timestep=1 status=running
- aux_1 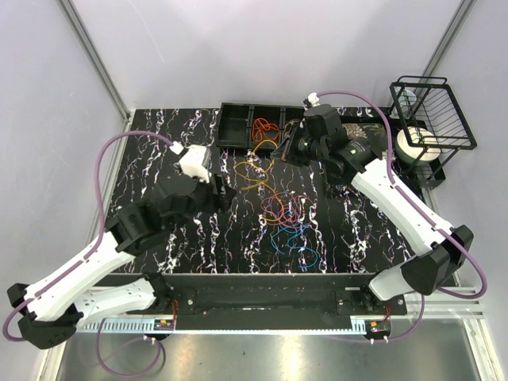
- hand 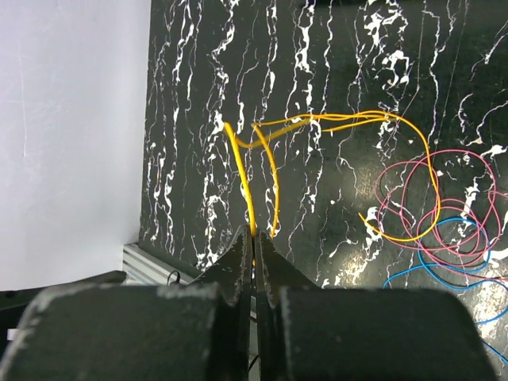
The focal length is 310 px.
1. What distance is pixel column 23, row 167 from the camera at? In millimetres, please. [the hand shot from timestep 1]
~599 mm.
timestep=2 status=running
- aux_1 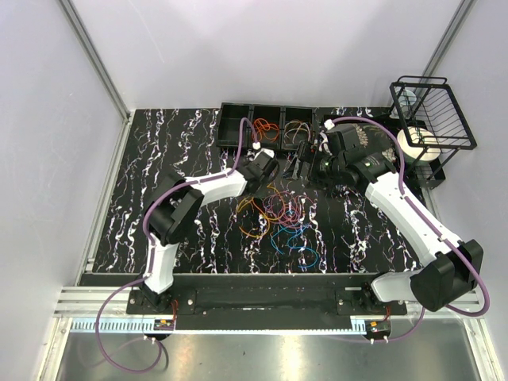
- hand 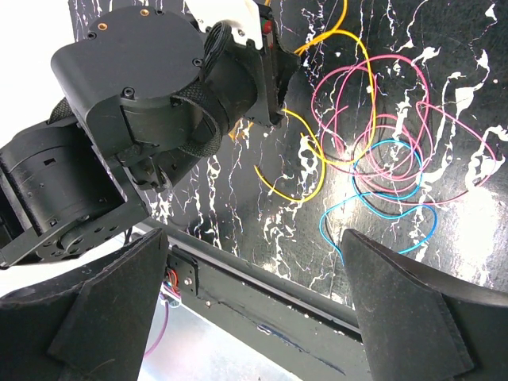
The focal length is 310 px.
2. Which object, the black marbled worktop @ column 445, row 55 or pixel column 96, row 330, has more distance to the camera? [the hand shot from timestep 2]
The black marbled worktop @ column 445, row 55.
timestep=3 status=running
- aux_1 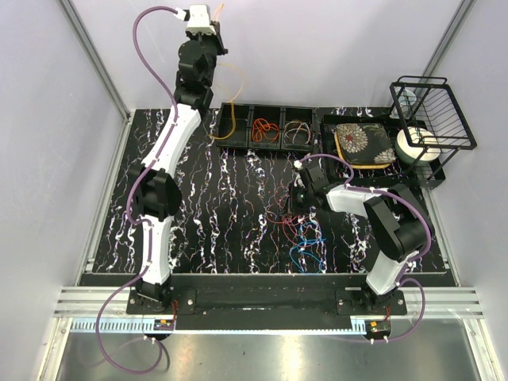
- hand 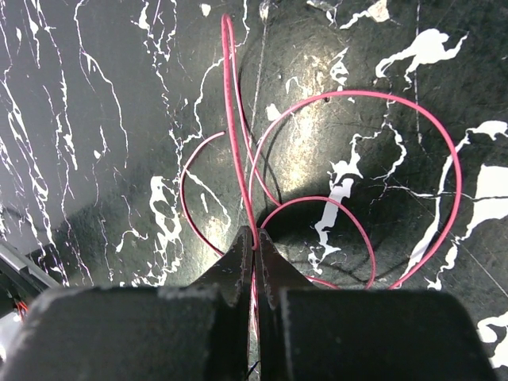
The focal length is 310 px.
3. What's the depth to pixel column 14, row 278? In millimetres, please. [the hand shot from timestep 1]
~629 mm.
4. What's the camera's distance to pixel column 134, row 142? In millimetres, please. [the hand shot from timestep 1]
~735 mm.
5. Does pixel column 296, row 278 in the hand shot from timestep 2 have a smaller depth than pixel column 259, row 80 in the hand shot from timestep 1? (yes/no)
Yes.
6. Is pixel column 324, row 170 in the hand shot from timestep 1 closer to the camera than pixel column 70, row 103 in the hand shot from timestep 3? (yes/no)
No.
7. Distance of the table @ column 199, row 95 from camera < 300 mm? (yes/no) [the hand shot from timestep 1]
No.
